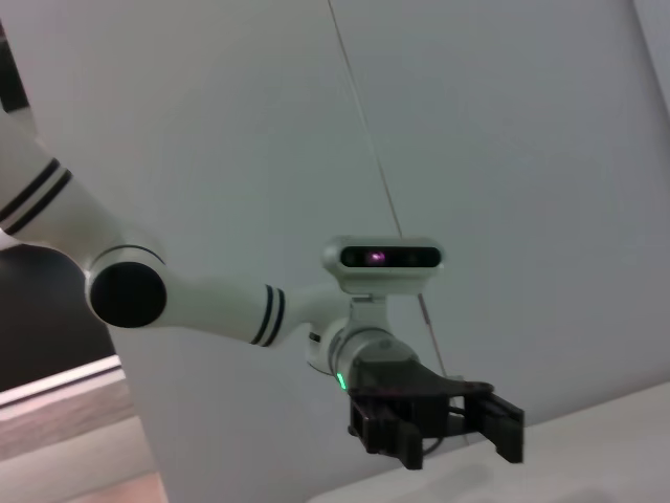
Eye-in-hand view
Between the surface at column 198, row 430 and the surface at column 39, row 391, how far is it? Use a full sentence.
The 3D distance between the surface at column 39, row 391 and the surface at column 198, row 430 comes to 141.2 in.
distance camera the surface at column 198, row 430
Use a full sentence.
The depth of the surface at column 198, row 430 is 31.6 in.
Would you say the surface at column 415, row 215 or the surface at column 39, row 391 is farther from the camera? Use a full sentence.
Depth comparison of the surface at column 415, row 215 and the surface at column 39, row 391: the farther is the surface at column 39, row 391.
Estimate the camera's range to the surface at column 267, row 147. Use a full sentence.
The picture puts the surface at column 267, row 147 at a depth of 31.5 in.
